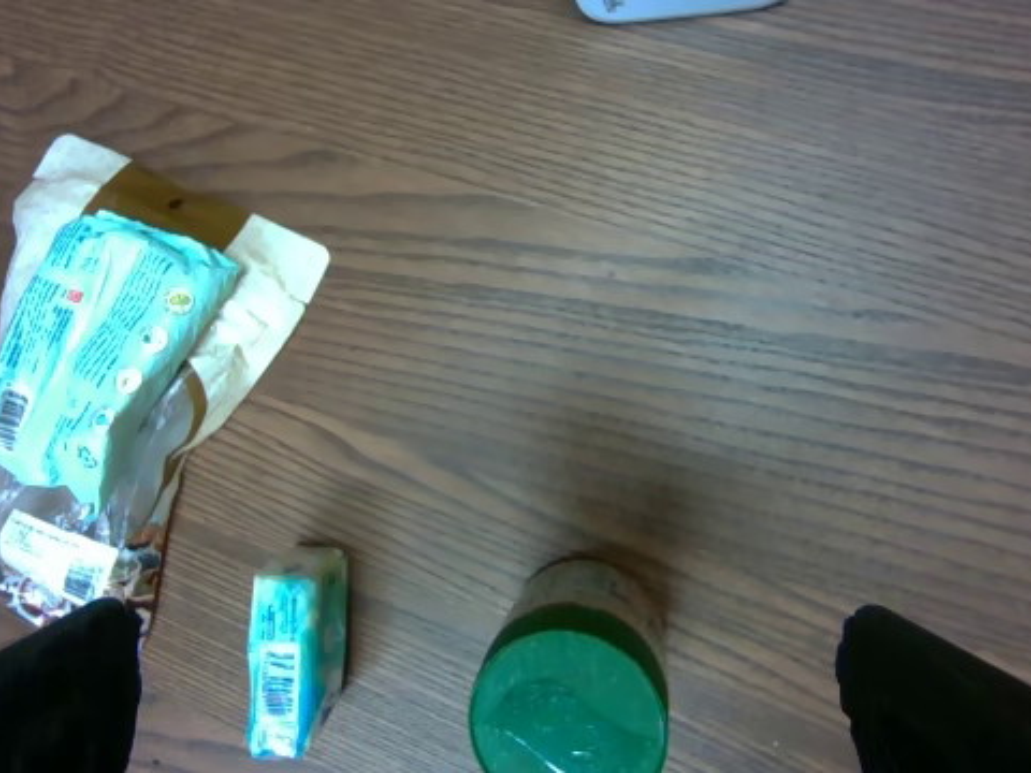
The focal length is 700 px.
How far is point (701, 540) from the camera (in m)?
0.296
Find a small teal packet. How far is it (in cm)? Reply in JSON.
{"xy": [295, 645], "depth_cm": 27.9}
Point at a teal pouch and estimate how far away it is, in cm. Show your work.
Location: (129, 288)
Opposite edges: (18, 480), (162, 231)
Span in pixels = sqrt((162 - 18)^2 + (480 - 231)^2) = 288 px
True span: about 12.4 cm
Depth = focal length * true span / span in pixels = 700 * 12.4 / 288 = 30.1 cm
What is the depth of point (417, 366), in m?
0.318
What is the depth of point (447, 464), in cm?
31.7
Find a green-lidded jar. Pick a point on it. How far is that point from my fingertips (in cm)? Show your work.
Where the fingertips would meet: at (506, 639), depth: about 9.5 cm
Green-lidded jar: at (568, 696), depth: about 22.2 cm
Forward = object depth - fingertip depth = 22.2 - 9.5 = 12.7 cm
Right of the fingertips: about 1.9 cm
Down from the fingertips: about 6.5 cm
Distance = sqrt(forward^2 + right^2 + down^2) = sqrt(12.7^2 + 1.9^2 + 6.5^2) = 14.4 cm
